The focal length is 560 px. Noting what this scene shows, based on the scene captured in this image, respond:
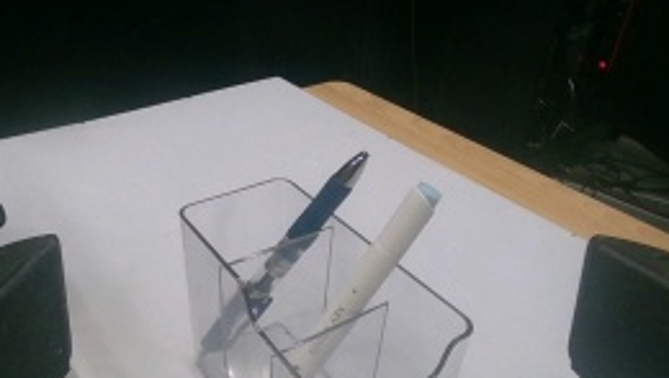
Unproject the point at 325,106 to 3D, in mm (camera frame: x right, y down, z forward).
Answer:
(-12, -91, 632)

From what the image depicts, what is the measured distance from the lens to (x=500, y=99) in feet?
5.602

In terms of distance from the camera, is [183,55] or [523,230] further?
[183,55]

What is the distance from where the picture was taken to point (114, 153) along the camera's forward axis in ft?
1.651

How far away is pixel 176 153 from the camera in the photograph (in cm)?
51.3

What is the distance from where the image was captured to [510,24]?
1618 millimetres

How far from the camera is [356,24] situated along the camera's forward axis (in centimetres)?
145.5

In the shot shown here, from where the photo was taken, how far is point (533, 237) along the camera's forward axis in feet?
1.424

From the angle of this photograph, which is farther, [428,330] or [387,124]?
[387,124]

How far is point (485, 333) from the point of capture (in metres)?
0.343

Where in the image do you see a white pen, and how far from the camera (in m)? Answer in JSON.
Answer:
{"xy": [369, 261], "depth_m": 0.227}

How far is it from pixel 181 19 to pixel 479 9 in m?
0.895

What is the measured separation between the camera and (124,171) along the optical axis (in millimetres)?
478

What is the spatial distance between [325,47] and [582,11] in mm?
1043

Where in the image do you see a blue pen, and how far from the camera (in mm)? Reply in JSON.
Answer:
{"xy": [292, 248], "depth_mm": 252}

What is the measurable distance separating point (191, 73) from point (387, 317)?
3.263 feet

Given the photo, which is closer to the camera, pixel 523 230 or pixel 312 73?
pixel 523 230

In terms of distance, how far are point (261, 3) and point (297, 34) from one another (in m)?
0.135

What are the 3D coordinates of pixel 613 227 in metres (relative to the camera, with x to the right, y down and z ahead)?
(0.226, 0.033, 0.490)

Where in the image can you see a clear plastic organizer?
(320, 348)
